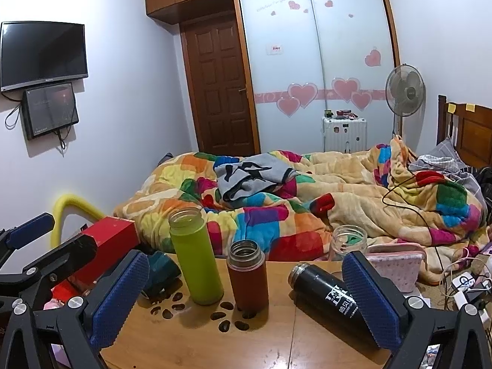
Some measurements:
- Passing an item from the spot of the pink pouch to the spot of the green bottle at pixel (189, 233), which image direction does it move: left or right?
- Left.
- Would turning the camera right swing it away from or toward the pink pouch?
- Toward.
